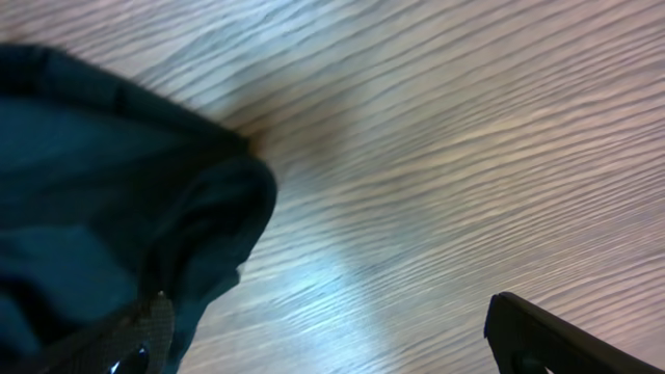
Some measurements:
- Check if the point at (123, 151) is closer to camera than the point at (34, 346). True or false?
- True.
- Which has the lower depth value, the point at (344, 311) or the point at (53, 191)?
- The point at (53, 191), I think.
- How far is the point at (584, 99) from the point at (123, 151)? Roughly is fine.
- Roughly 32 centimetres in a straight line.
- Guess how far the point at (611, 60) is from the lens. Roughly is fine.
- About 24 centimetres.
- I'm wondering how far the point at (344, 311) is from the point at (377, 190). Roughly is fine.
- Around 11 centimetres.
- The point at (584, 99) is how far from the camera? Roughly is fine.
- The camera is 24 centimetres from the point at (584, 99).
